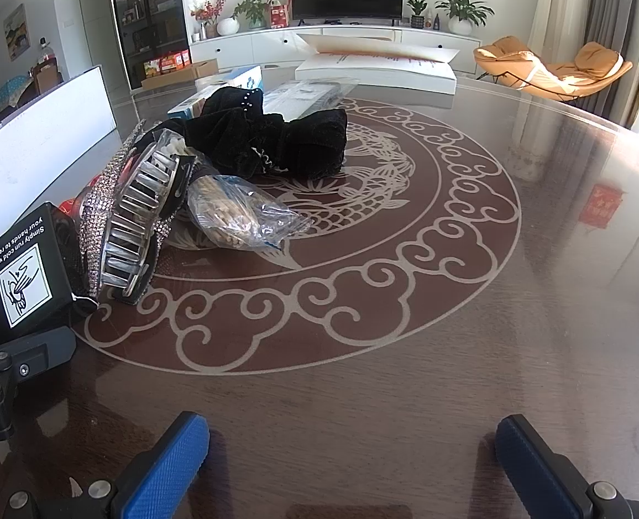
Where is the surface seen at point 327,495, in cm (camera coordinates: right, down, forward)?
(0.1, 7.4, 8.9)

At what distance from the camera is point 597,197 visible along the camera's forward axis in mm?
212

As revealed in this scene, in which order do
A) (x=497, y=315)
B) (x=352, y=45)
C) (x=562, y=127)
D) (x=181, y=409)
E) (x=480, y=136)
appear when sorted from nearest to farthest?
(x=181, y=409) → (x=497, y=315) → (x=480, y=136) → (x=562, y=127) → (x=352, y=45)

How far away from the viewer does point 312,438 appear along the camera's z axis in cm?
10.4

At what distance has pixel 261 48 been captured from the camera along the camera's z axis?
2.447 metres

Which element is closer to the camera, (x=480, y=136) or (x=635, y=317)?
(x=635, y=317)

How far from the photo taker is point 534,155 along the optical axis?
254mm

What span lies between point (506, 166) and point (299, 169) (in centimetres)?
16.1

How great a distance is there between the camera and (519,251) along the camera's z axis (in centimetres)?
16.4

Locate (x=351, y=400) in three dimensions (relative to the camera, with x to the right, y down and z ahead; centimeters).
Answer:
(1.1, 5.0, 11.3)

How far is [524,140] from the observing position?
278mm

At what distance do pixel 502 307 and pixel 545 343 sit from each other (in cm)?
2.7

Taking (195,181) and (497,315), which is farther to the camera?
(195,181)

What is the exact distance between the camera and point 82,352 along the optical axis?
13.6cm

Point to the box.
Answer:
(6,281)

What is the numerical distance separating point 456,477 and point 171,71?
3250mm

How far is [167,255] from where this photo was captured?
0.178 m

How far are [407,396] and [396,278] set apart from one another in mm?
58
